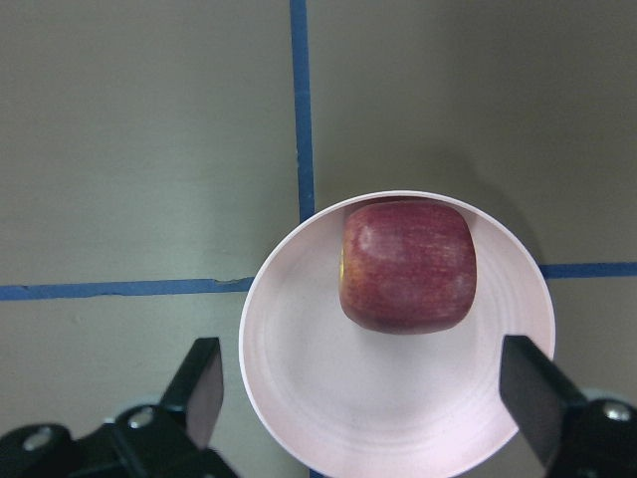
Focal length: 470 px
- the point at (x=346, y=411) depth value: 32 cm.
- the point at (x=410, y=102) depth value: 29 cm.
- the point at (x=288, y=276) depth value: 30 cm.
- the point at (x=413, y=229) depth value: 23 cm.
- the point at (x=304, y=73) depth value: 29 cm.
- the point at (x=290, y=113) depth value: 29 cm.
